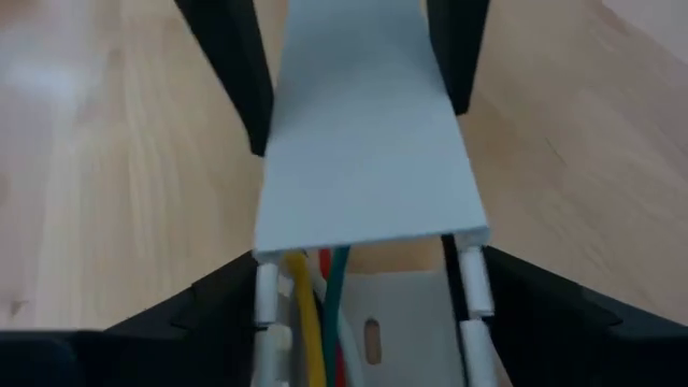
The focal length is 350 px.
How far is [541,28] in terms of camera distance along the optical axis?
0.580 ft

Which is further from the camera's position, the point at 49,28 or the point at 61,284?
the point at 49,28

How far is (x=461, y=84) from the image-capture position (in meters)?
0.089

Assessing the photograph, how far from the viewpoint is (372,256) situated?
0.133 meters

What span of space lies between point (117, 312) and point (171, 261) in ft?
0.088

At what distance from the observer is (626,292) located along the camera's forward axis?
4.40 inches

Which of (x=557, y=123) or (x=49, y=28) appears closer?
(x=557, y=123)

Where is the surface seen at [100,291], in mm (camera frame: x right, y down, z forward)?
(-101, 39, 141)

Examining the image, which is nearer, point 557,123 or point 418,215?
point 418,215

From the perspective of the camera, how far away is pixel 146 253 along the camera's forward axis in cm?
14.7

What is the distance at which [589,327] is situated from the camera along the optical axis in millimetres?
61

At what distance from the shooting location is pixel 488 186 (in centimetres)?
13.8

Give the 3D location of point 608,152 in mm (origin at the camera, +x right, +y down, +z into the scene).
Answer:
(105, -18, 138)

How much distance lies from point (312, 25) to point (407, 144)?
6.8cm

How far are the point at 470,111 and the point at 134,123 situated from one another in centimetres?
17.2

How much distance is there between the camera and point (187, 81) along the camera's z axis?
0.644 feet

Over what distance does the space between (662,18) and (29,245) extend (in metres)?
0.317
